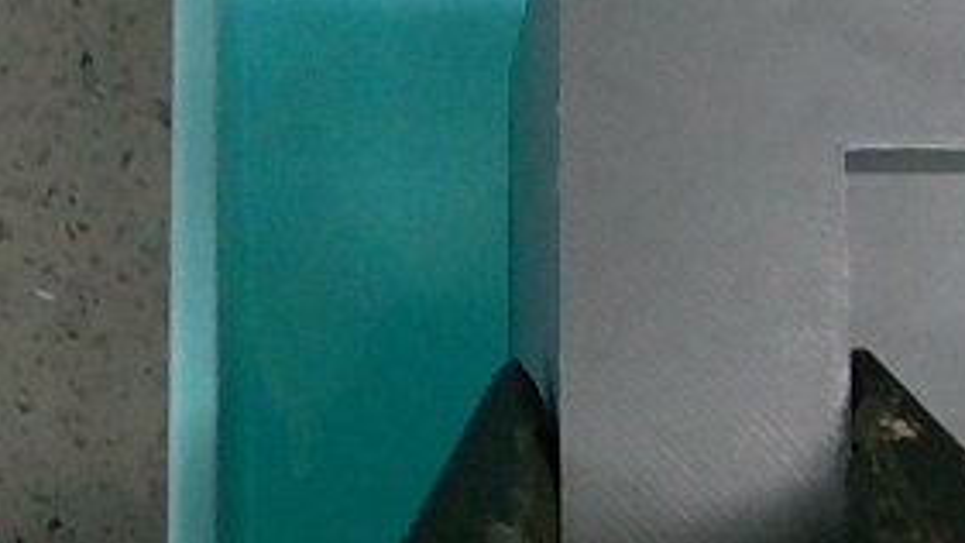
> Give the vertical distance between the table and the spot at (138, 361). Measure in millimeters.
0
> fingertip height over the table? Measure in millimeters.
124
